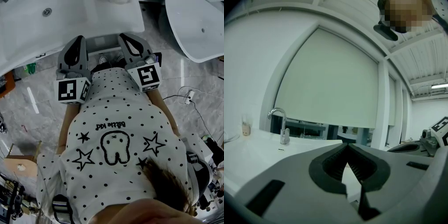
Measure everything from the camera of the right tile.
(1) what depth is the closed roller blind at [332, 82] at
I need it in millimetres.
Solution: 819 mm
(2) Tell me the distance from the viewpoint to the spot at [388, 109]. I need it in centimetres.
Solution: 107.8 cm
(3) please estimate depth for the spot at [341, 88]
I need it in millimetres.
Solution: 870 mm
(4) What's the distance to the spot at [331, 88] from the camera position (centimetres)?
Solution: 81.7 cm
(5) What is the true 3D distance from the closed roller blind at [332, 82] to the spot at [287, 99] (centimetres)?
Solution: 55.0 cm
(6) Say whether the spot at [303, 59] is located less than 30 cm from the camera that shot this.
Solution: Nope
